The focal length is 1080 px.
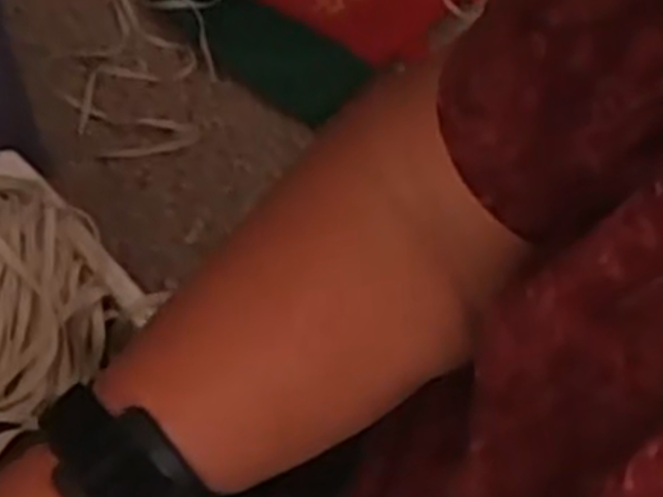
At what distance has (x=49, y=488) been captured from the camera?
0.336 m

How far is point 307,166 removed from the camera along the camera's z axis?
36.0 centimetres

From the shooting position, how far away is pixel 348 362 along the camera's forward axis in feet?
1.155

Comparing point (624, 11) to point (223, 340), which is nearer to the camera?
point (624, 11)

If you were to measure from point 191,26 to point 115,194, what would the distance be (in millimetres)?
196

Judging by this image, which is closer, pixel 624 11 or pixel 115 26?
pixel 624 11

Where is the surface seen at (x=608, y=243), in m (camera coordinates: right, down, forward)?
(0.063, -0.001, 0.249)

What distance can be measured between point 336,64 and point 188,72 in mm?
149

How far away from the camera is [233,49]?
1069 mm

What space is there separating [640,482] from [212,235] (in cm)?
78.7

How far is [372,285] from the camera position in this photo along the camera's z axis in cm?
34.4

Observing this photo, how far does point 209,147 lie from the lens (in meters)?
1.031

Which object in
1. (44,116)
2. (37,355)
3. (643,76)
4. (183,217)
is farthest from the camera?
(44,116)

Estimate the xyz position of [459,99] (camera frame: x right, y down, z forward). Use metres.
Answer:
(0.038, -0.044, 0.319)

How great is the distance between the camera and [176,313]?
0.358 metres

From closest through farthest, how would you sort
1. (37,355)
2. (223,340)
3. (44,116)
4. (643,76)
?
(643,76) → (223,340) → (37,355) → (44,116)

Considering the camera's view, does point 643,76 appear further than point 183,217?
No

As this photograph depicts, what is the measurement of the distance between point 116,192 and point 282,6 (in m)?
0.265

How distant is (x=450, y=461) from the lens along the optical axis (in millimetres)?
368

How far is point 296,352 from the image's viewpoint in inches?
13.64

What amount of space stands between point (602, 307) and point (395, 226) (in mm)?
100

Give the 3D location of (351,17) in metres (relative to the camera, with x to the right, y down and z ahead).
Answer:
(0.019, -0.238, 1.107)

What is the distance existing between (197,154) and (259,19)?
16.6 cm
